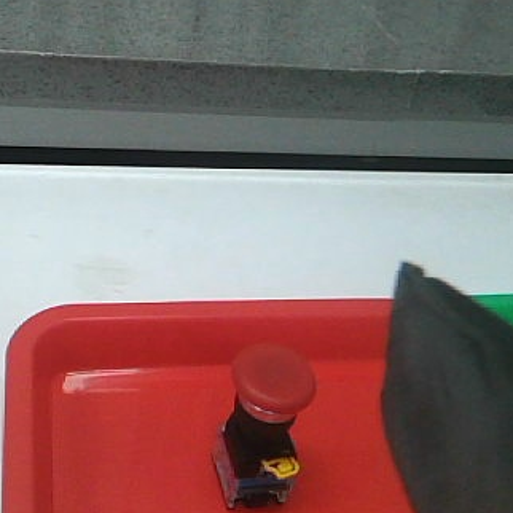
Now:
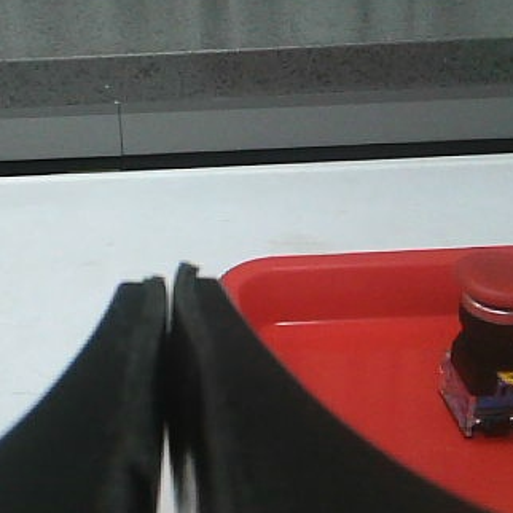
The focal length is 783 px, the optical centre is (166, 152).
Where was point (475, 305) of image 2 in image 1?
[246, 402]
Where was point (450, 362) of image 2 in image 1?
[223, 436]
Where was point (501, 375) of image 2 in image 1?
[263, 462]
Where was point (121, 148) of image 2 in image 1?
out of view
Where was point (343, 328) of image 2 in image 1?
[133, 378]
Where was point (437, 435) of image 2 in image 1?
[203, 505]
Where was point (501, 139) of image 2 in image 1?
[306, 157]
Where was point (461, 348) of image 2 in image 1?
[232, 428]
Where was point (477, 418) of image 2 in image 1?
[239, 494]
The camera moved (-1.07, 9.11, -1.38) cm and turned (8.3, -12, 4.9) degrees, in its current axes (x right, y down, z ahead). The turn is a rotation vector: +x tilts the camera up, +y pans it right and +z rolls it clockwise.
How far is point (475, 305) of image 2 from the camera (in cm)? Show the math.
In image 1: (246, 402)
Lens distortion: small
Corrected for the turn = (246, 402) rotated by (-8.3, 12, -4.9) degrees = (458, 534)
Parallax in y = 534 - 305 = 229 px
Pixels from centre = 534 - 152 = 382 px
Depth = (focal length * move down - pixels from centre * move ahead) / parallax = (783 * 9.11 - 382 * (-1.38)) / 229 = (7133.13 - (-527.16)) / 229 = 7660.29 / 229 = 33.5 cm
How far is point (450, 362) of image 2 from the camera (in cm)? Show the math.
In image 1: (223, 436)
Lens distortion: small
Corrected for the turn = (223, 436) rotated by (-8.3, 12, -4.9) degrees = (436, 575)
Parallax in y = 575 - 362 = 213 px
Pixels from centre = 575 - 152 = 423 px
Depth = (focal length * move down - pixels from centre * move ahead) / parallax = (783 * 9.11 - 423 * (-1.38)) / 213 = (7133.13 - (-583.74)) / 213 = 7716.87 / 213 = 36.2 cm
